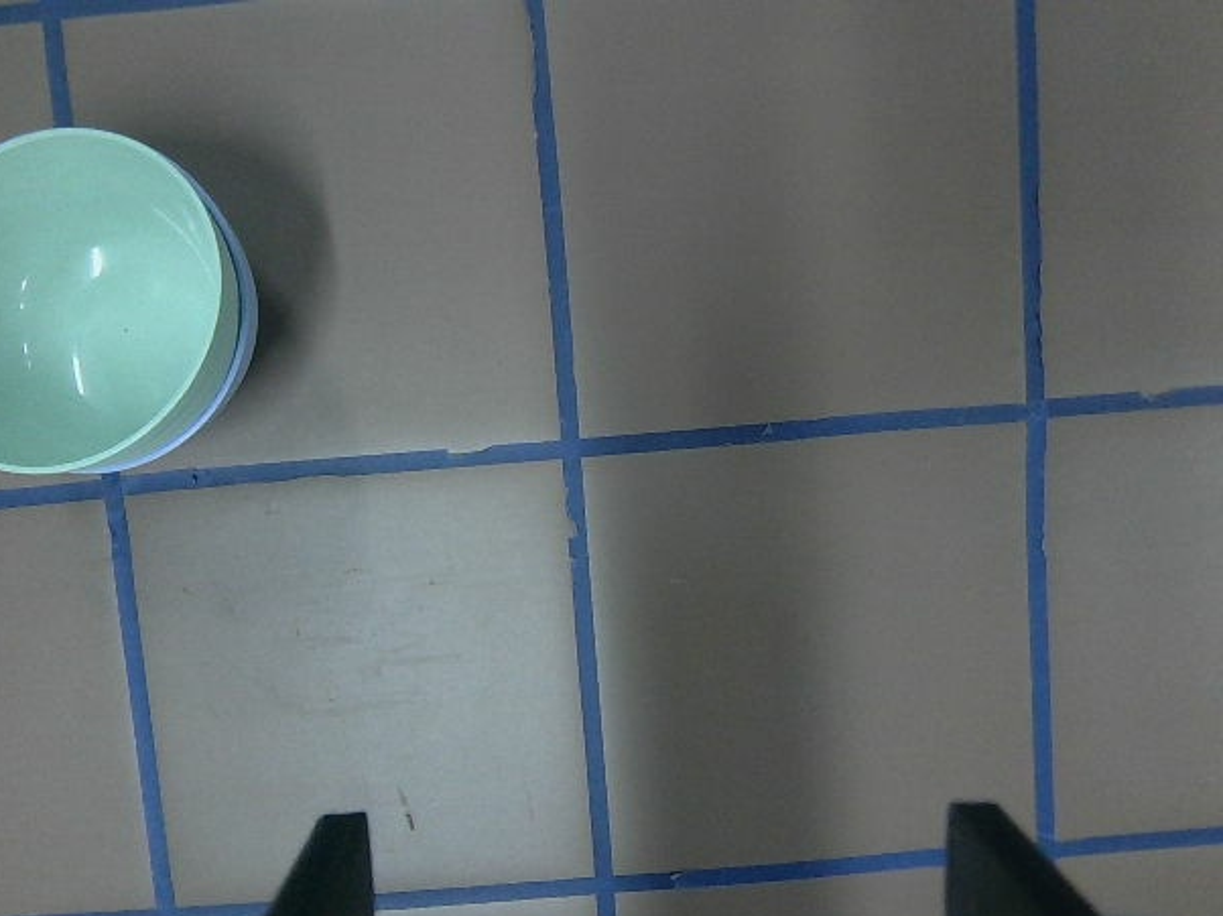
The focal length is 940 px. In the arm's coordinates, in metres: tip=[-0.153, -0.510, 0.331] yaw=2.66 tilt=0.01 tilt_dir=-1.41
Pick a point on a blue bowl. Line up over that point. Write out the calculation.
Blue bowl: pixel (240, 336)
Where the gripper would land: (608, 541)
Gap right in the image ≈ -0.167 m
Gap up in the image ≈ 0.104 m
Image right, in the arm's axes = (cos(yaw), sin(yaw)) = (cos(2.66), sin(2.66)) = (-0.886, 0.463)
Image up, in the arm's axes = (-sin(yaw), cos(yaw)) = (-0.463, -0.886)
Move = gap right · image right + gap up · image up = -0.167 · (-0.886, 0.463) + 0.104 · (-0.463, -0.886) = (0.100, -0.169) m
Goal = tip + move = (-0.153, -0.510) + (0.100, -0.169) = (-0.053, -0.679) m
Length of the move = √(0.100² + (-0.169)²) = 0.196 m
Already lined up (within 0.02 m)? 0.196 ≥ 0.02, so no
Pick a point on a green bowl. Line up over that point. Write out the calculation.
Green bowl: pixel (66, 295)
Where the gripper would land: (608, 541)
Gap right in the image ≈ -0.271 m
Gap up in the image ≈ 0.129 m
Image right, in the arm's axes = (cos(yaw), sin(yaw)) = (cos(2.66), sin(2.66)) = (-0.886, 0.463)
Image up, in the arm's axes = (-sin(yaw), cos(yaw)) = (-0.463, -0.886)
Move = gap right · image right + gap up · image up = -0.271 · (-0.886, 0.463) + 0.129 · (-0.463, -0.886) = (0.180, -0.240) m
Goal = tip + move = (-0.153, -0.510) + (0.180, -0.240) = (0.027, -0.750) m
Length of the move = √(0.180² + (-0.240)²) = 0.300 m
Already lined up (within 0.02 m)? 0.300 ≥ 0.02, so no
